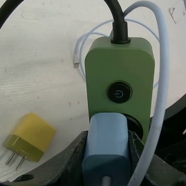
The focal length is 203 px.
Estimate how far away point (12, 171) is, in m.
0.231
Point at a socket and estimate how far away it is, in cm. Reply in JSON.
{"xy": [120, 79], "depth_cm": 13.2}
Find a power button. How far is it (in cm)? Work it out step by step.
Location: (117, 92)
Endpoints: (107, 92), (130, 92)
Size in the image = 130 - 107 = 23 px
Real size ~ 1.5 cm
Depth = focal length * real size / size in the image = 203 * 1.5 / 23 = 13.2 cm
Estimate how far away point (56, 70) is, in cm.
28.7
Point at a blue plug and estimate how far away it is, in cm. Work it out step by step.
Location: (106, 164)
Endpoints: (83, 158), (129, 158)
Size in the image = 129 - 83 = 46 px
Real size ~ 2.5 cm
Depth = focal length * real size / size in the image = 203 * 2.5 / 46 = 11.0 cm
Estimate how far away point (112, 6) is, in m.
0.116
